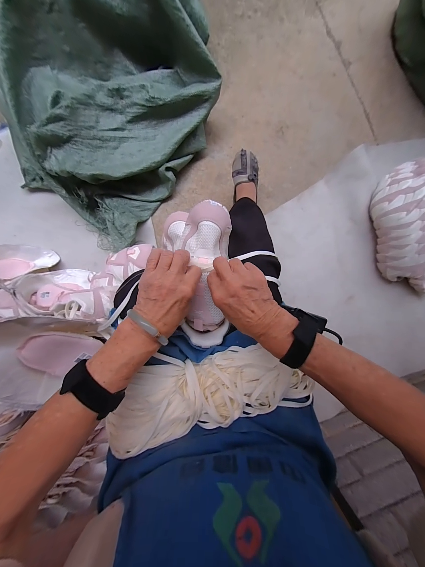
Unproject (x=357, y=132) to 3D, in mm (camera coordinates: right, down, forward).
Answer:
(581, -607, 794)

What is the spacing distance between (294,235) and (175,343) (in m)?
0.633

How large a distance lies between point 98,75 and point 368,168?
962 mm

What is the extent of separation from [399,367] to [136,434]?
0.877m

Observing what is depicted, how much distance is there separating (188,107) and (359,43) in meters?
0.841

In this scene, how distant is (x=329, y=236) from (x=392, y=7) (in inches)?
42.22

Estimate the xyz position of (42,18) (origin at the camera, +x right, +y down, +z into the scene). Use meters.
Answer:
(-0.429, -0.669, 0.499)

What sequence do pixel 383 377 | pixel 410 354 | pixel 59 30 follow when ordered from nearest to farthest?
pixel 383 377 < pixel 59 30 < pixel 410 354

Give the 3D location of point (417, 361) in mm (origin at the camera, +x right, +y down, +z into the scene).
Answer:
(725, 276, 698)

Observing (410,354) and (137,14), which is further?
(410,354)

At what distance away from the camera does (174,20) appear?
524 millimetres

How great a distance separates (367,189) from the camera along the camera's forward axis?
0.746 meters

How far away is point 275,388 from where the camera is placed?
1.010 ft

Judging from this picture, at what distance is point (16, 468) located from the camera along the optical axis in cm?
17.0

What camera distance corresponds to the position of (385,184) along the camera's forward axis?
0.706 m

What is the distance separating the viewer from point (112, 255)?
0.555m

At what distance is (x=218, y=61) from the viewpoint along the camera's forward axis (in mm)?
771

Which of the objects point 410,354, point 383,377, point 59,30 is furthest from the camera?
point 410,354

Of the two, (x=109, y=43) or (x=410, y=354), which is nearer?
(x=109, y=43)

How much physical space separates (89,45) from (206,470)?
998 mm

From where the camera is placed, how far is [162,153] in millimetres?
641

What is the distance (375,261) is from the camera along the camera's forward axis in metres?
0.744

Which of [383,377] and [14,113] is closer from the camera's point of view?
[383,377]
